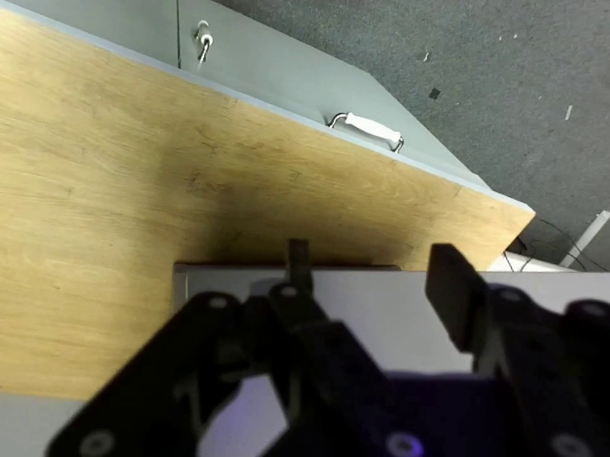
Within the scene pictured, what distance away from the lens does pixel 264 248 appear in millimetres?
712

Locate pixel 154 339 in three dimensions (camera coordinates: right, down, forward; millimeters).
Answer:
(-33, 25, 101)

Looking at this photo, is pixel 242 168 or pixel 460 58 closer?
pixel 242 168

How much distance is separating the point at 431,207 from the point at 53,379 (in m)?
0.686

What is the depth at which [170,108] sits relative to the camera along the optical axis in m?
0.548

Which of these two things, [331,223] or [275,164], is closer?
[275,164]

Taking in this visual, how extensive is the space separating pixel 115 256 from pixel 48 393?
32.3 cm

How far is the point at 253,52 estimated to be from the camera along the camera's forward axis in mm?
903

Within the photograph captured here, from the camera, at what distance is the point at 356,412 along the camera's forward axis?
7.5cm

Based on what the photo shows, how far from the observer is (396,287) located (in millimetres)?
314

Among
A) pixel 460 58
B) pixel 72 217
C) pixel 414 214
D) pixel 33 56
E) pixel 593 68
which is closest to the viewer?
pixel 33 56

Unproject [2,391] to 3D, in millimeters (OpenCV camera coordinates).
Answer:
(-509, 276, 754)

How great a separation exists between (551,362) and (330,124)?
0.633m

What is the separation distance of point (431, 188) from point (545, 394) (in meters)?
0.655

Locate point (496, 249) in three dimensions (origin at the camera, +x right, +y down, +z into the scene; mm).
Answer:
(332, 36, 835)

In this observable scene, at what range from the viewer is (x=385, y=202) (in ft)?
2.340

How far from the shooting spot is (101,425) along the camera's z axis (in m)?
0.078

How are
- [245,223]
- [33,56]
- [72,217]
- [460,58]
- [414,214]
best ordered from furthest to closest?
[460,58]
[414,214]
[245,223]
[72,217]
[33,56]

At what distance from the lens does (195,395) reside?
0.318 feet

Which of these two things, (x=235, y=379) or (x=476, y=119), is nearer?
(x=235, y=379)

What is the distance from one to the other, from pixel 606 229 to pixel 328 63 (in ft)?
5.407

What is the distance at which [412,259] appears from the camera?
804 mm

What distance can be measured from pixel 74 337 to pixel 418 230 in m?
0.578
